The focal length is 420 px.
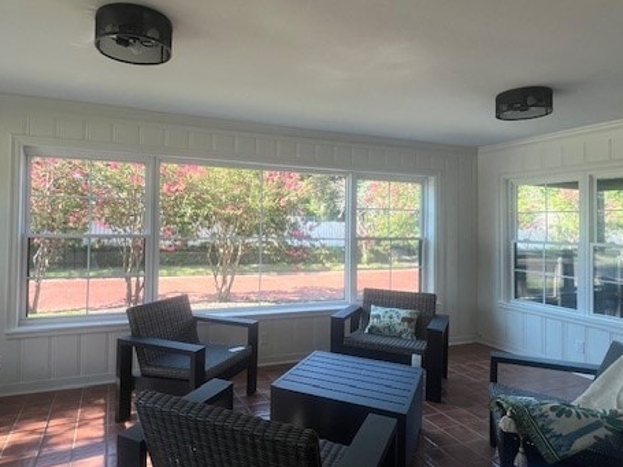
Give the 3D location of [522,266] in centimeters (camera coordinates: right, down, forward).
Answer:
(236, 36, 497)

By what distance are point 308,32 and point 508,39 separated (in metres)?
1.03

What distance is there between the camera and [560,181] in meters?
4.55

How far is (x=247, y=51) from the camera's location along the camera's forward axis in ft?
7.61

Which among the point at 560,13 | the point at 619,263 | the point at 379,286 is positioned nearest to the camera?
the point at 560,13

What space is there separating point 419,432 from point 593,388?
1.04 metres

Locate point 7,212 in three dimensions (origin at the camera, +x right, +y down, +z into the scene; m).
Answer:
(-2.43, -0.16, 3.14)

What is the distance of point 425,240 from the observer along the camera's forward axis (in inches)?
203

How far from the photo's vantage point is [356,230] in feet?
15.6

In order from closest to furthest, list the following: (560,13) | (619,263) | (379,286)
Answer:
(560,13) < (619,263) < (379,286)

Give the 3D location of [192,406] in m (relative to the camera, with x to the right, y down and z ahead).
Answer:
(-0.41, 0.58, 1.41)

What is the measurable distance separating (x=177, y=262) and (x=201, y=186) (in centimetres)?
76

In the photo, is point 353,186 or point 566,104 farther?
point 353,186

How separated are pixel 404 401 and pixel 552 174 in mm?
3296

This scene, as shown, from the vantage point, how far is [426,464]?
101 inches

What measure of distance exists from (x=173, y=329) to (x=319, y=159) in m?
2.26

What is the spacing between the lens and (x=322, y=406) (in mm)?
2432

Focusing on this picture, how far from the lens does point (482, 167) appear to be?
17.3 feet

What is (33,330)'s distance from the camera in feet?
10.6

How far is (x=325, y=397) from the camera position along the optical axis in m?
2.43

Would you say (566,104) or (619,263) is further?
(619,263)

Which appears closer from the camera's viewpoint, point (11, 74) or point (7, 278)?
point (11, 74)

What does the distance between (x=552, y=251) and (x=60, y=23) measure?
4.79 metres
